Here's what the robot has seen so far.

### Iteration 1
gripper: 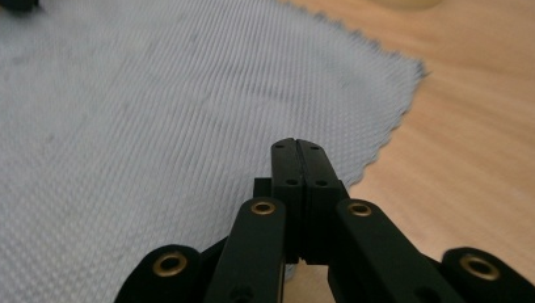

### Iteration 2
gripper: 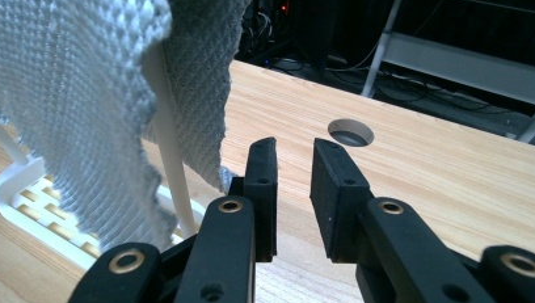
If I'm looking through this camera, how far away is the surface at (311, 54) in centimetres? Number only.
158.8
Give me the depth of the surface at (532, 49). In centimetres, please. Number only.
138.1
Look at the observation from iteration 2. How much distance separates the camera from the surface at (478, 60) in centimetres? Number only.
121.1
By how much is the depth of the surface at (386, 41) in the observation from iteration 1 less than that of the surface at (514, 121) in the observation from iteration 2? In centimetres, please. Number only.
134.0
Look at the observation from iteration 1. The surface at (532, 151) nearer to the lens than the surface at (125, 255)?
no
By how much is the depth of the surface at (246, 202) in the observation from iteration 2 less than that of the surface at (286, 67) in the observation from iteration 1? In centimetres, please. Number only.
9.4
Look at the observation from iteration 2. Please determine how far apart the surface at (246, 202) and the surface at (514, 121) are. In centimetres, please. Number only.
199.0
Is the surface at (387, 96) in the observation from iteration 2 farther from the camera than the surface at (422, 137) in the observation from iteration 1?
yes
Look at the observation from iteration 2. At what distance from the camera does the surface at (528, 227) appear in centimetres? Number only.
22.4
